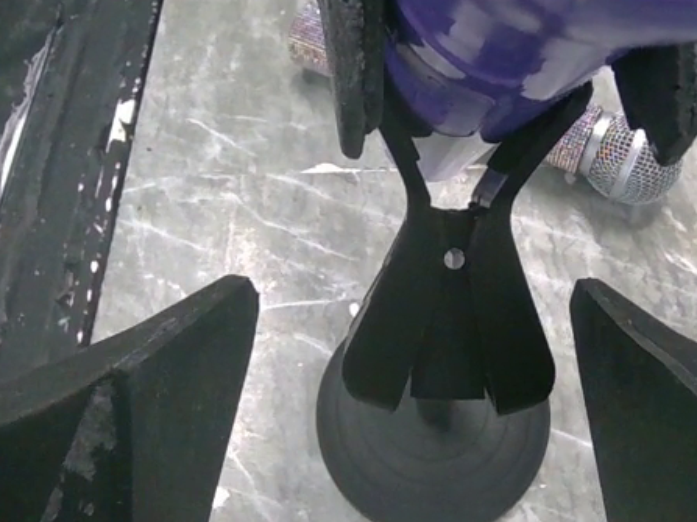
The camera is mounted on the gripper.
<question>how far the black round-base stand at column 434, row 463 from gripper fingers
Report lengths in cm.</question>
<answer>Approximately 18.9 cm</answer>
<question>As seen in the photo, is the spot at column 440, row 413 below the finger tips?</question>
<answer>Yep</answer>
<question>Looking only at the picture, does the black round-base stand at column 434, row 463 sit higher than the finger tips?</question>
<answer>Nope</answer>
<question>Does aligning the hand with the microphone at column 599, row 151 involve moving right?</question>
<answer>Yep</answer>
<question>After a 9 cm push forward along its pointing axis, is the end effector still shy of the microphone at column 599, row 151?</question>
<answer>Yep</answer>
